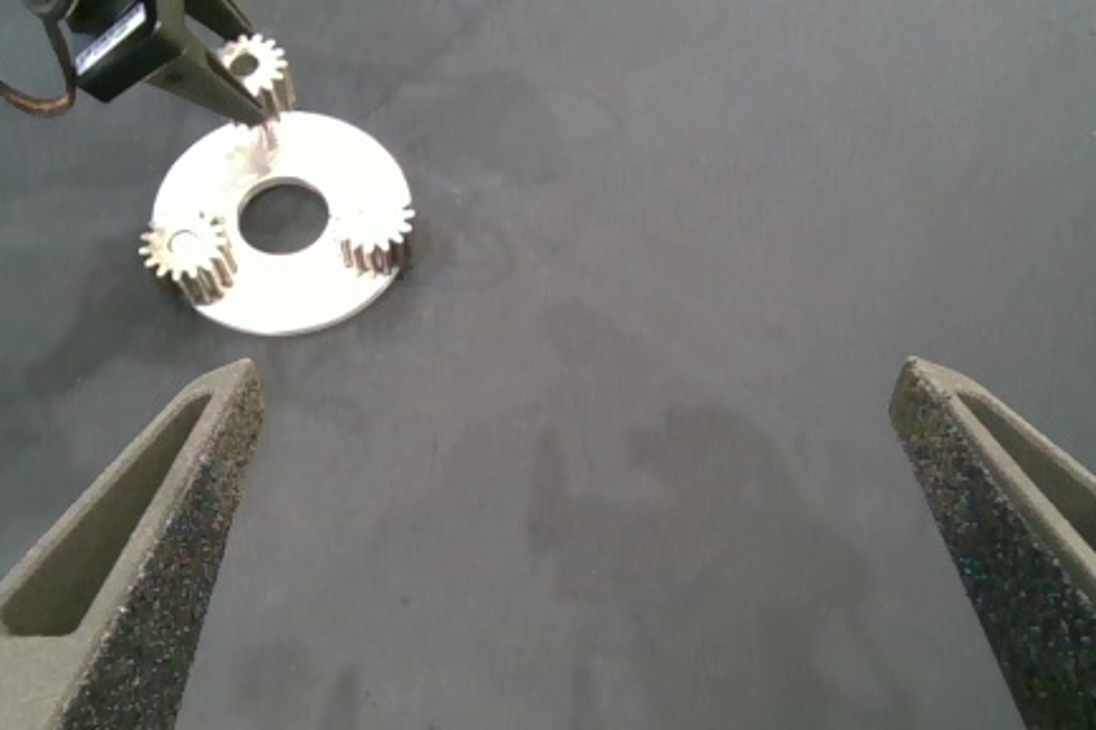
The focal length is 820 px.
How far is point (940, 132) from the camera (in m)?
0.497
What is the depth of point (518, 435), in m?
0.415
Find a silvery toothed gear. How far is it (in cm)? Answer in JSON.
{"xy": [375, 231], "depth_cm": 42.5}
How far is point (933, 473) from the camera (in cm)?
11.3
